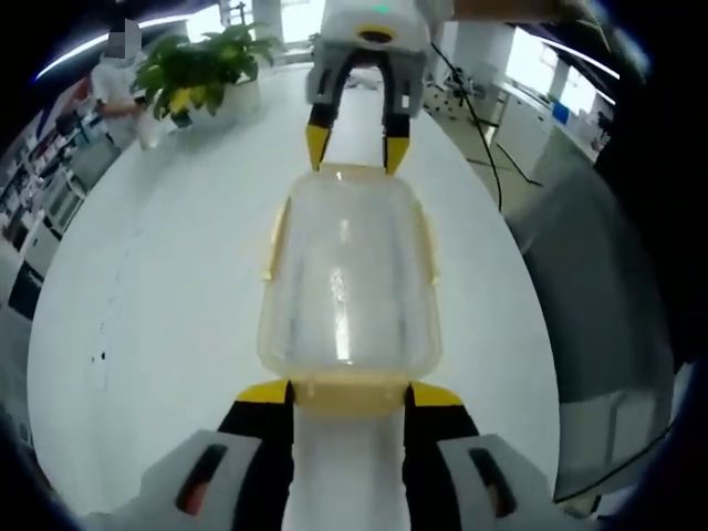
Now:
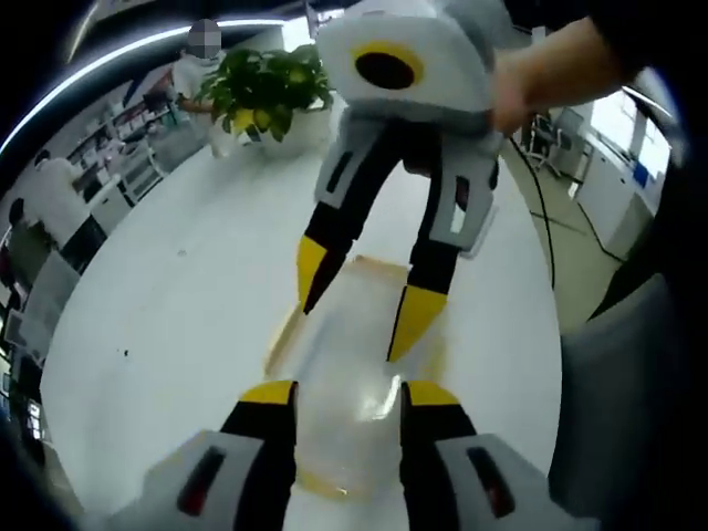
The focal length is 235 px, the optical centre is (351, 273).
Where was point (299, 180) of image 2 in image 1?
[238, 146]
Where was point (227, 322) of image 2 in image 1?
[206, 276]
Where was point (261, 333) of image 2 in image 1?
[245, 272]
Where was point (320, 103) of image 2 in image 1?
[246, 77]
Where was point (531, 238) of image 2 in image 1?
[460, 160]
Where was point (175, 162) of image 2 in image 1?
[95, 176]
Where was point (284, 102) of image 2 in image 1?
[217, 77]
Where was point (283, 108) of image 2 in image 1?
[217, 83]
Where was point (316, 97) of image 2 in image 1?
[242, 73]
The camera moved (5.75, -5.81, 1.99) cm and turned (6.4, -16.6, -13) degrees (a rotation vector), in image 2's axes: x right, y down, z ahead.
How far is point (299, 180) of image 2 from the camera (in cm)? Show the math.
In image 1: (238, 146)
Lens distortion: too large to triangulate
Estimated depth ≈ 44.2 cm
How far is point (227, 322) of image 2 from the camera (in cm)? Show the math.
In image 1: (206, 276)
Lens distortion: too large to triangulate
Estimated depth ≈ 25.6 cm
